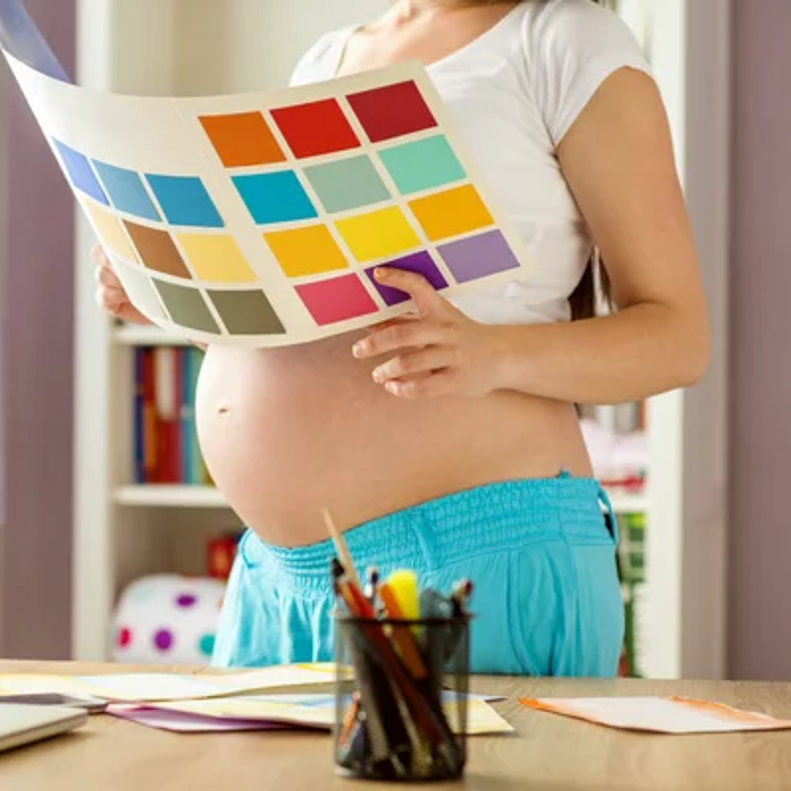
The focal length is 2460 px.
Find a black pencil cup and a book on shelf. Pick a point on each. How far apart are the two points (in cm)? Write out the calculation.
Black pencil cup: at (402, 699), depth: about 156.2 cm
Book on shelf: at (167, 416), depth: about 395.4 cm
Difference in the image plane: about 27.1 cm
Depth difference = 395.4 - 156.2 = 239.2 cm
Distance = sqrt(difference in the image plane^2 + depth difference^2) = sqrt(27.1^2 + 239.2^2) = 240.7 cm
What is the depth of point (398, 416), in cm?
213.5
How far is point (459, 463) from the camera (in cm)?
213.1
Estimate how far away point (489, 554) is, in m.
2.117
